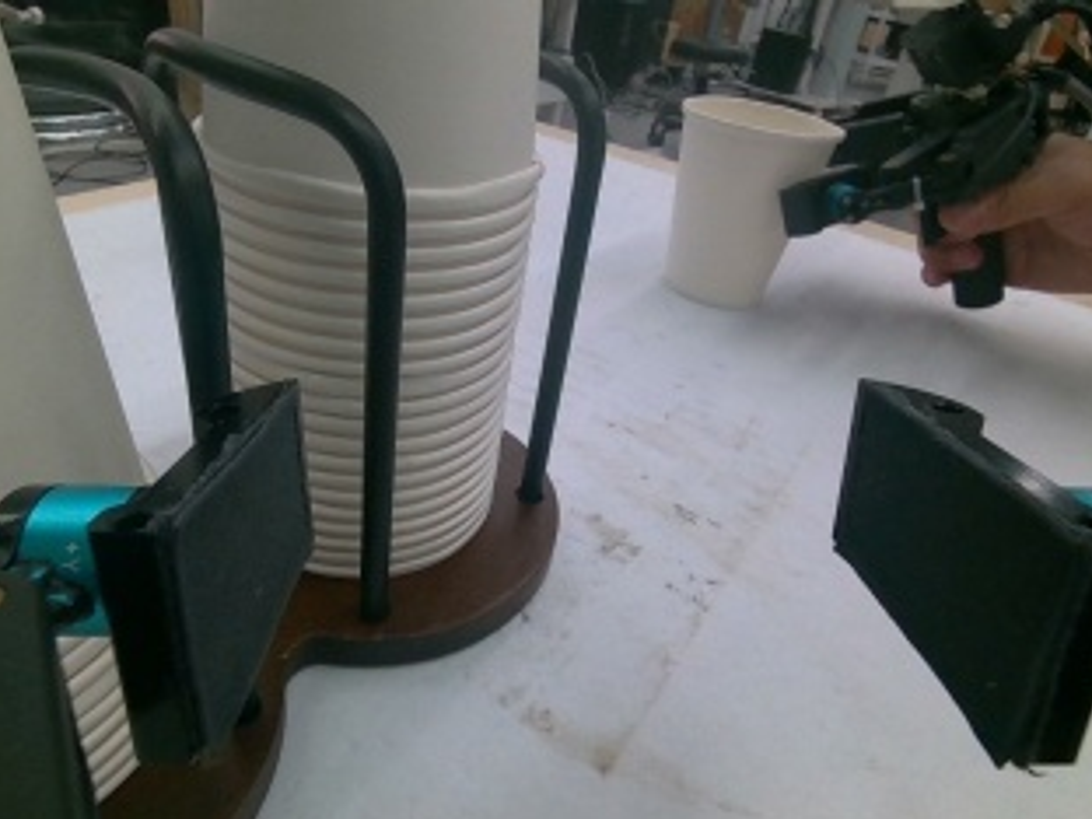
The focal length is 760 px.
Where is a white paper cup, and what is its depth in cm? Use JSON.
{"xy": [757, 148], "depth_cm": 34.6}
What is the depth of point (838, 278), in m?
0.459
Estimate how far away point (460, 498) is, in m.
0.197
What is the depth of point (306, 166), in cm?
13.6
